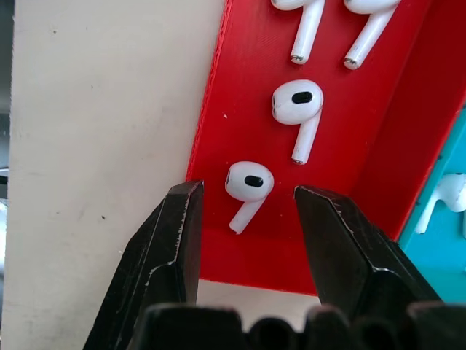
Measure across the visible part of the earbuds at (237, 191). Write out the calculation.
Actual span ≈ 1.7 cm
Endpoints: (225, 184), (260, 206)
Span in the image = √((260 - 225)² + (206 - 184)²) = 41 px
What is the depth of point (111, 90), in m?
0.103
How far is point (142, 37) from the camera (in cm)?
9.9
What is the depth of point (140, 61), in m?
0.101
